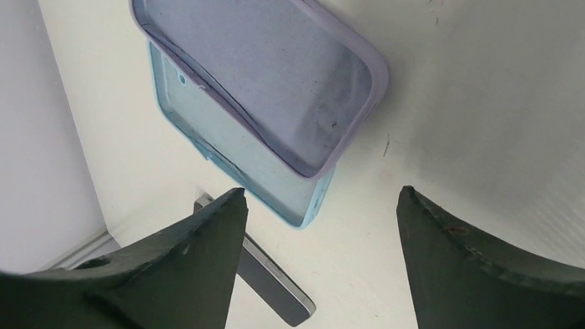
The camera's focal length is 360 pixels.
Prompt: Which horizontal side of the lilac case at (x=293, y=73) does the robot's hand occupy in the photo?
Response: right

Prompt: Based on the image, should the gripper go left or right to approach the light blue case at (x=290, y=193)?
Response: left

Prompt: Considering only the image's vertical axis, to reach the lilac case at (x=293, y=73), which way does the light blue case at (x=290, y=193) need to move?
Response: up

Prompt: Hey, if I nudge the gripper 2 centimetres forward, are the fingertips going to end up short of the light blue case at (x=290, y=193)?
Response: yes

